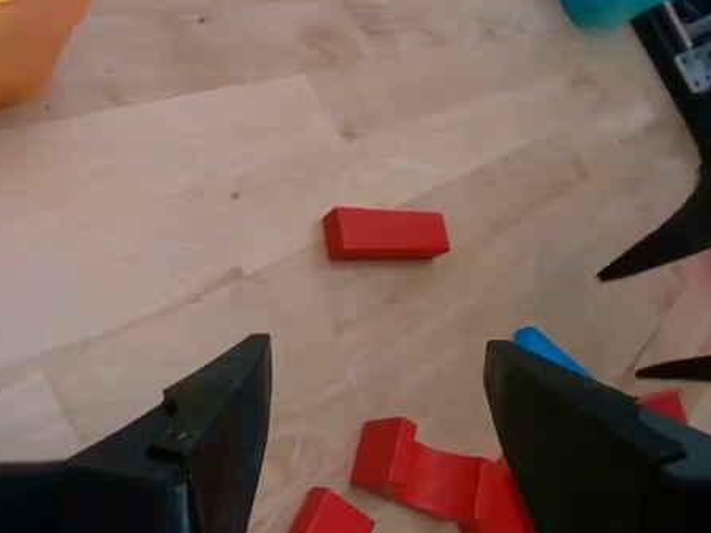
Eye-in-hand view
The range from the camera to the spot at pixel (x=654, y=519) is 6.1 centimeters.
The distance from the camera to the single red block located at (x=387, y=231) is 28.2 centimeters.
The spot at pixel (x=599, y=524) sits 7.1 centimeters from the camera.
Measured point to point, the spot at pixel (x=654, y=519) and the single red block located at (x=387, y=231) are 22.7 centimeters apart.
